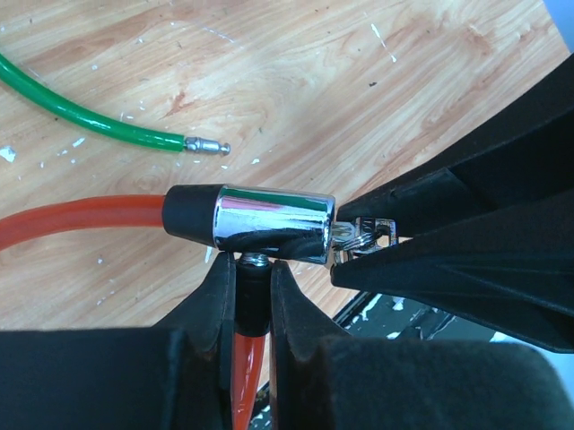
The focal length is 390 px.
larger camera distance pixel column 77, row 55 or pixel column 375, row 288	pixel column 77, row 55
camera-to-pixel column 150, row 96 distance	26.7 centimetres
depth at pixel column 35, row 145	22.9 centimetres
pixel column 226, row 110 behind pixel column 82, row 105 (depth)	4.8 centimetres
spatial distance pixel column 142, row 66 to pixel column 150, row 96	2.2 centimetres
